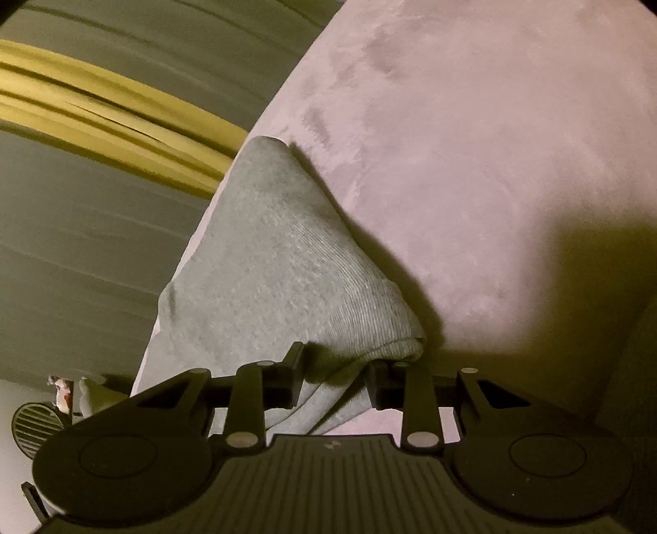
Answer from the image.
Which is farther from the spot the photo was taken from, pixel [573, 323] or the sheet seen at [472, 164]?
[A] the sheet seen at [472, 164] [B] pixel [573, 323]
A
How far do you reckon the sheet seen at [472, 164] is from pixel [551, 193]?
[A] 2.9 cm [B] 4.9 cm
B
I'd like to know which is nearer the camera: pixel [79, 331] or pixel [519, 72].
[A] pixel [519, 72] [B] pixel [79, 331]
A
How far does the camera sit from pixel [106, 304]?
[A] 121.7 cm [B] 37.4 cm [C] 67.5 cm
A
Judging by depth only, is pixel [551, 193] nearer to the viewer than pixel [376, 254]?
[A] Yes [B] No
A
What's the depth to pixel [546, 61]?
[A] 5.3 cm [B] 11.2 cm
B
